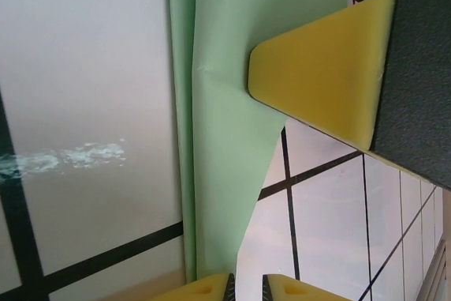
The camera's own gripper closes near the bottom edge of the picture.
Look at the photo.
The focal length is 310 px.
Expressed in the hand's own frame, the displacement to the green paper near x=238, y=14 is 0.4cm left, 7.4cm up and 3.9cm forward.
